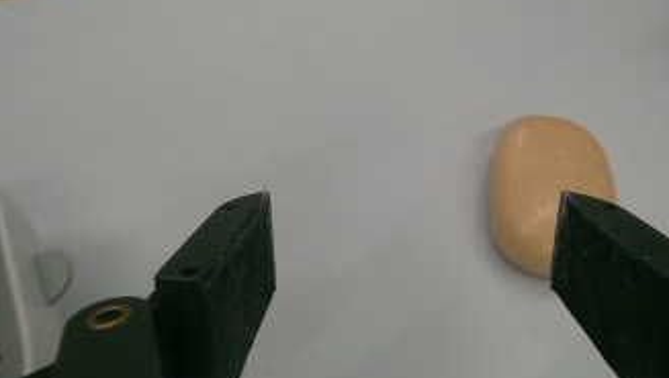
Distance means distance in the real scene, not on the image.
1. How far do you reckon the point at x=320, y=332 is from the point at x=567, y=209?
Somewhere around 11.9 centimeters.
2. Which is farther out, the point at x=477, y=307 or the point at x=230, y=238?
The point at x=477, y=307, I'd say.
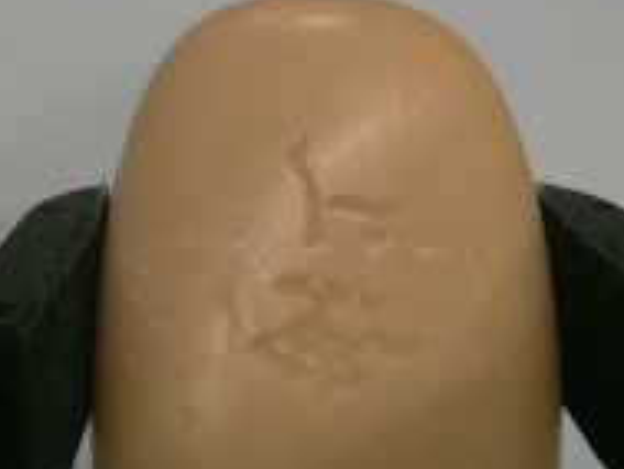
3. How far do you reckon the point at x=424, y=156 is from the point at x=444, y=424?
Somewhere around 2.8 centimeters.
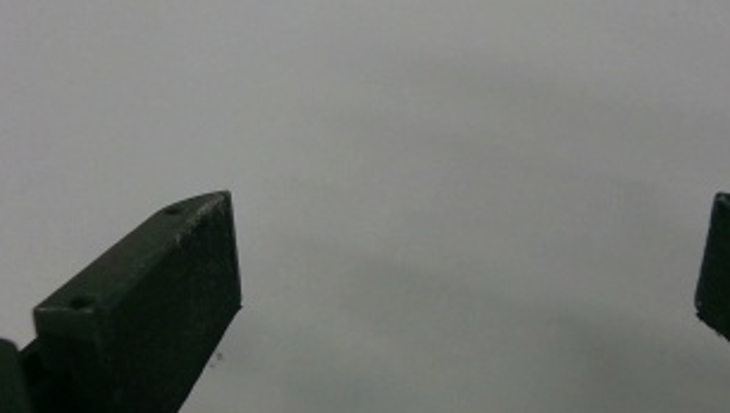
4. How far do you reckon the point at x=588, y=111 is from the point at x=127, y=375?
Somewhere around 13.2 centimeters.
